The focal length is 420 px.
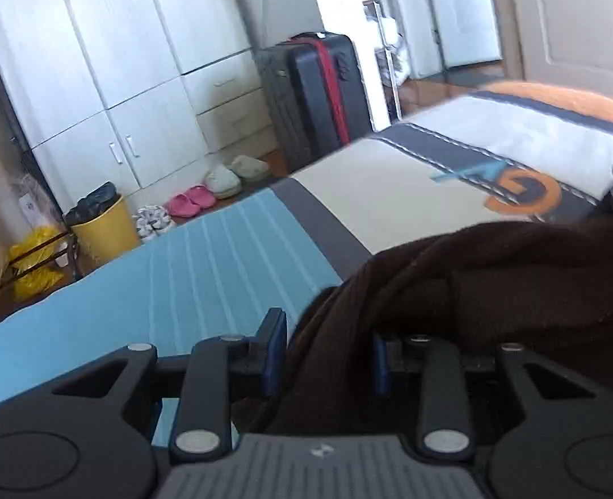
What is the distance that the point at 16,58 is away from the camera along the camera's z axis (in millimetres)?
1187

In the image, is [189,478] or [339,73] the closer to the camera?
[189,478]

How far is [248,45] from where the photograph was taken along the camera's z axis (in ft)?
5.47

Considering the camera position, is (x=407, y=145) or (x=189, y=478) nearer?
(x=189, y=478)

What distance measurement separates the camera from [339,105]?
1.07 m

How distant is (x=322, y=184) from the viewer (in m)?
0.45

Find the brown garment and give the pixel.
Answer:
(511,300)

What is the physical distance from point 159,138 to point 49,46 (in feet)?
1.98

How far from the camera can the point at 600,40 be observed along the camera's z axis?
1.15 metres

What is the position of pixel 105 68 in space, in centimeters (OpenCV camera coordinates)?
(-77.9, -68.1, 139.3)

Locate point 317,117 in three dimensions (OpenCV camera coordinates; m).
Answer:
(0.027, -0.340, 1.058)

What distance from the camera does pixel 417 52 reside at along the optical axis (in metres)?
2.30

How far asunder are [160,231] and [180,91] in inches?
23.01

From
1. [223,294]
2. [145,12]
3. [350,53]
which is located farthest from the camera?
[145,12]

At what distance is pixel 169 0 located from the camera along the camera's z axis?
141.8cm

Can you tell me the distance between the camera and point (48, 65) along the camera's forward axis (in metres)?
1.27

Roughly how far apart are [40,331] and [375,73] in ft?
3.77

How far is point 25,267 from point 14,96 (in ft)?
2.15
